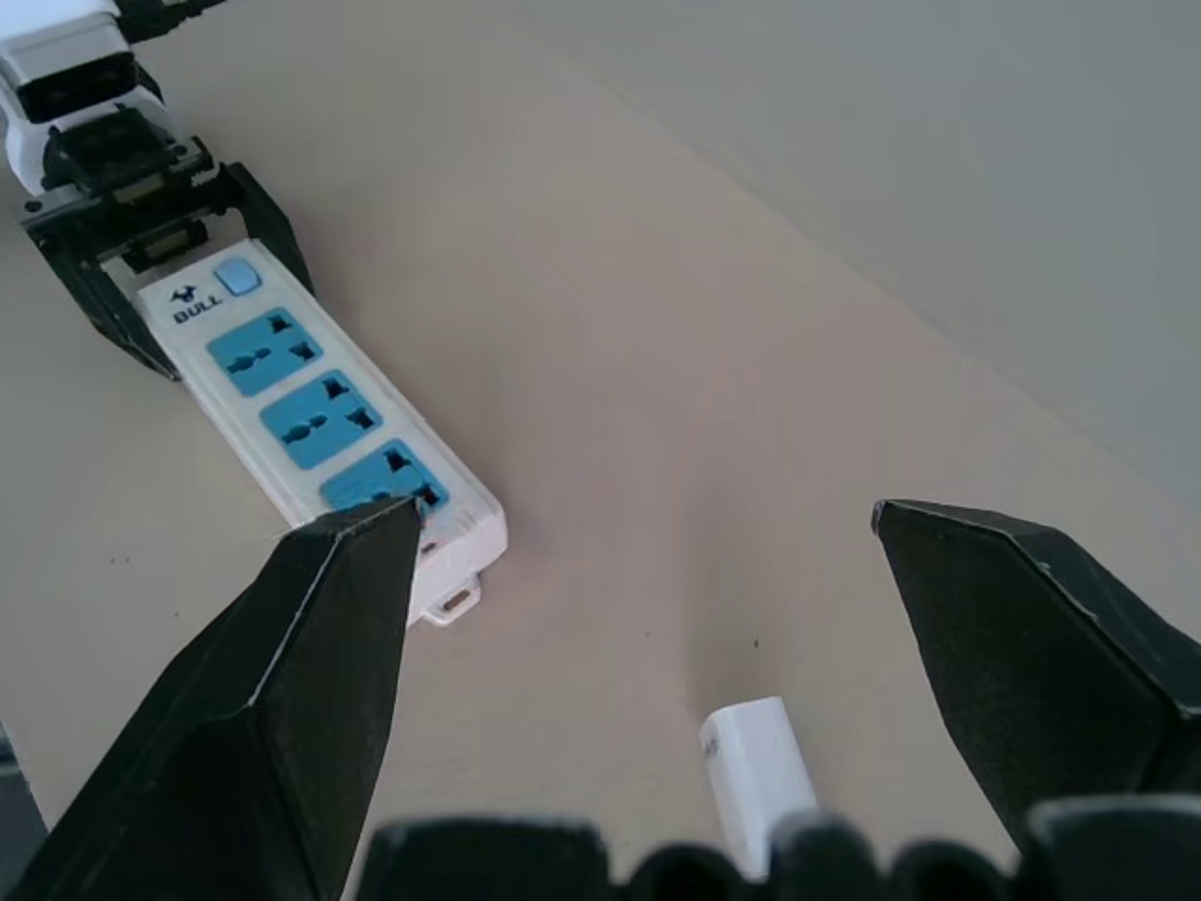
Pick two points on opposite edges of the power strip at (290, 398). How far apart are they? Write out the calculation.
Physical size ≈ 16.6 cm
Edge pixels: (177, 272), (474, 603)
Apparent size = √((474 − 177)² + (603 − 272)²) = 445 px
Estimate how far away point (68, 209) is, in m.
0.264
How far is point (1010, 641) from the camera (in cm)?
7.4
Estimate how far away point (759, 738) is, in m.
0.211
